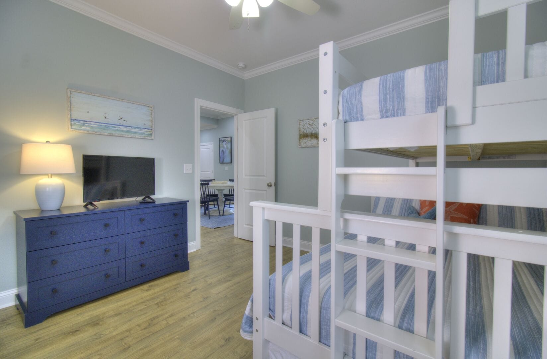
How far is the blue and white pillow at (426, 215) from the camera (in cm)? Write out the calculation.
Opposite edges: (406, 212), (436, 212)
True size ~ 24.4 cm
Size in pixels = 436 - 406 = 30 px
Focal length ~ 240 px
Distance = focal length * true size / size in pixels = 240 * 24.4 / 30 = 195.2 cm
